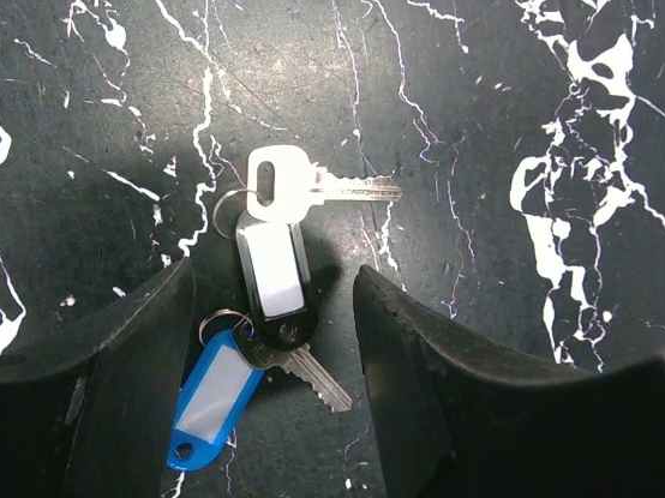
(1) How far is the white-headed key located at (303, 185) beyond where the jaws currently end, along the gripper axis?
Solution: roughly 24 millimeters
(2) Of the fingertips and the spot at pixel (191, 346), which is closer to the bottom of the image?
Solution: the spot at pixel (191, 346)
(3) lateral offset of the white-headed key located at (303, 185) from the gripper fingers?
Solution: right 10 millimeters
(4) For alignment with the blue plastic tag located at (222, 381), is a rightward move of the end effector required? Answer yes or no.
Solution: no
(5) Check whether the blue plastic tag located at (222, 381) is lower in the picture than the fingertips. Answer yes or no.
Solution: yes
